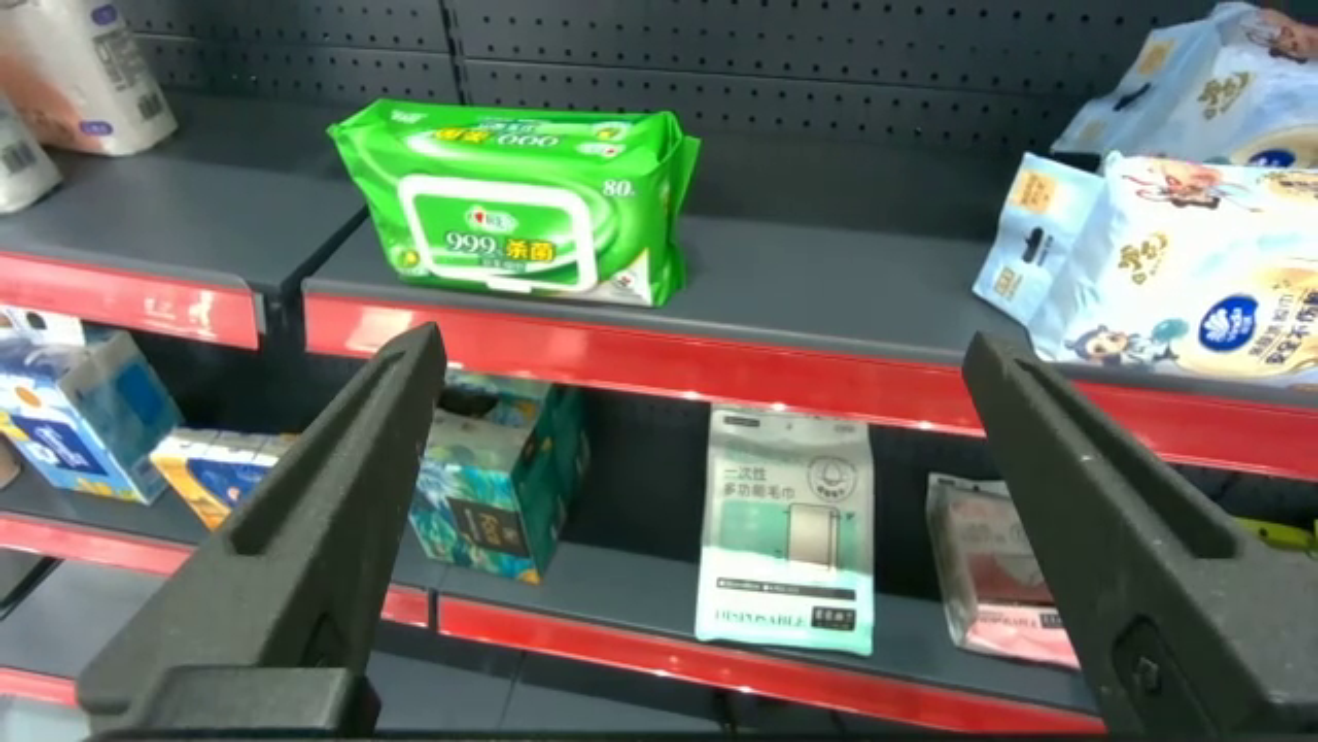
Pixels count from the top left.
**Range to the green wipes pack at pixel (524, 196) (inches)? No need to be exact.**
About 15 in

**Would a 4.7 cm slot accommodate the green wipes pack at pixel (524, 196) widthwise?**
No

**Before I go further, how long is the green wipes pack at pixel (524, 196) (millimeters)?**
About 193 mm

